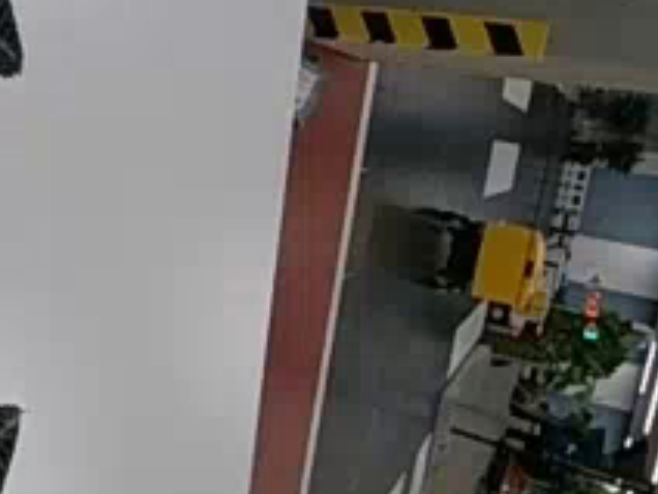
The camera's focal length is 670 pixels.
Prompt: Find the depth of the point at column 457, row 237.
1. 1.1 meters
2. 5.0 meters
3. 2.3 meters
Response: 2.

Prompt: Give the depth of the point at column 575, row 184 relative to the camera.
1. 69.6 meters
2. 13.4 meters
3. 40.2 meters
4. 23.2 meters
Response: 2.

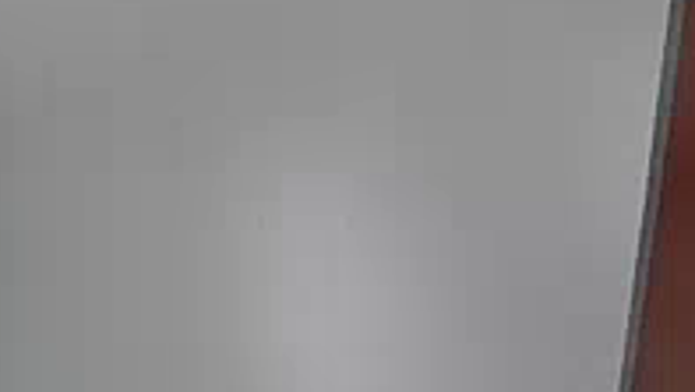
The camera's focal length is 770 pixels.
Prompt: Find the depth of the point at column 485, row 390.
1. 0.4 meters
2. 0.6 meters
Response: 1.

Prompt: Give the depth of the point at column 209, row 199 relative to the camera. No need to be exact.
Response: 0.3 meters

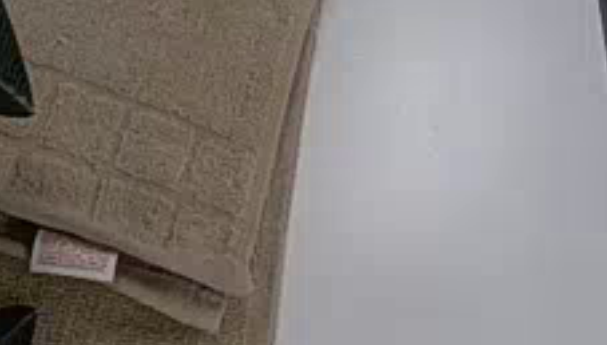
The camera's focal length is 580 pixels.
Prompt: Find the depth of the point at column 68, row 287.
1. 0.2 meters
2. 0.8 meters
3. 0.4 meters
4. 0.1 meters
Response: 1.

Prompt: Give the depth of the point at column 73, row 228 relative to the camera.
1. 0.3 meters
2. 0.2 meters
3. 0.5 meters
Response: 2.

